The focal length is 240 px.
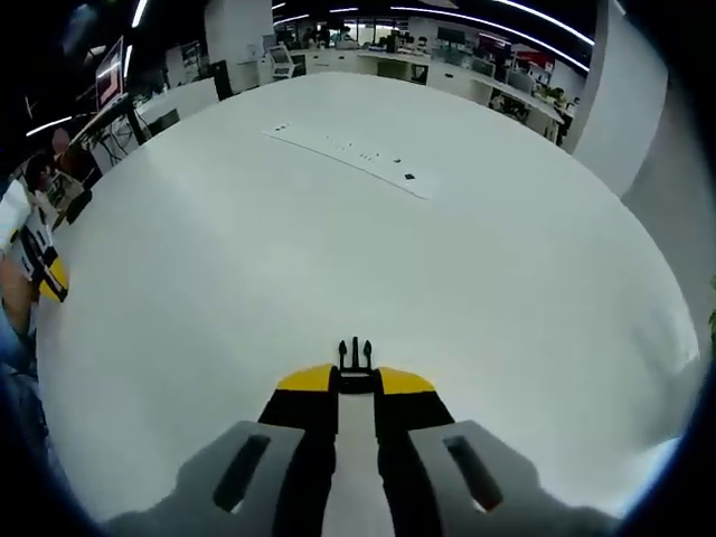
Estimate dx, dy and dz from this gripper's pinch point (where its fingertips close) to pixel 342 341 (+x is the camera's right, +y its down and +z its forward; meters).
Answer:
(-0.020, -0.013, 0.002)

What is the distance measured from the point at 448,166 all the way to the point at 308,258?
20.4 centimetres

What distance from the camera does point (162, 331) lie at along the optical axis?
0.412 ft

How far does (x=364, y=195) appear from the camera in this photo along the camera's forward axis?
20.9 centimetres

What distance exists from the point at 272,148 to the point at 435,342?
28.9 centimetres

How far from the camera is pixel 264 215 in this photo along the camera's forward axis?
192 millimetres

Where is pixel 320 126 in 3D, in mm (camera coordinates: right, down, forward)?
(-56, -210, 306)

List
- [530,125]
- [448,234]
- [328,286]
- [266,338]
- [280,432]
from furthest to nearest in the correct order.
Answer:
1. [530,125]
2. [448,234]
3. [328,286]
4. [266,338]
5. [280,432]

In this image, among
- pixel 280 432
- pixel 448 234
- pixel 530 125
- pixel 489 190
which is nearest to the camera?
pixel 280 432

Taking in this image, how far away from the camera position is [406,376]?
0.311ft

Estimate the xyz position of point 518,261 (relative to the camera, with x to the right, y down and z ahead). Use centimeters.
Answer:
(14.1, -0.5, 17.3)

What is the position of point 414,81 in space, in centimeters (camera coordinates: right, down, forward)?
(72.7, -238.3, 226.6)

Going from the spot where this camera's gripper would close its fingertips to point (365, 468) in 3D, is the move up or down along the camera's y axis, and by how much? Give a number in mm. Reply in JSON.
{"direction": "down", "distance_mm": 51}

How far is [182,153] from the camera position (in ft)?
0.942

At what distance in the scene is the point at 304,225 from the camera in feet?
0.609

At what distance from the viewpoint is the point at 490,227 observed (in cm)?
19.4

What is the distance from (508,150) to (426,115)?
165 mm

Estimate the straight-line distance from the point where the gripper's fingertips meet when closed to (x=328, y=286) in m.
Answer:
0.058

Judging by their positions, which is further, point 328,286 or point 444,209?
point 444,209

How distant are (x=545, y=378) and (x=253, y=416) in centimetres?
19.3

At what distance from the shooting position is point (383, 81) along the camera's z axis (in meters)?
0.573

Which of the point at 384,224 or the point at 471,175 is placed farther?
the point at 471,175

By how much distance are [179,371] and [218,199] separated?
0.171 m

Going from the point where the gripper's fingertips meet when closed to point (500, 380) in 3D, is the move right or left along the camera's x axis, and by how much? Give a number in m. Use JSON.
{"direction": "right", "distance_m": 0.080}

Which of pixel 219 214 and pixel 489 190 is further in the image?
pixel 489 190

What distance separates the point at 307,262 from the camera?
16.5 cm

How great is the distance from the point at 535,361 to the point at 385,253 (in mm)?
140
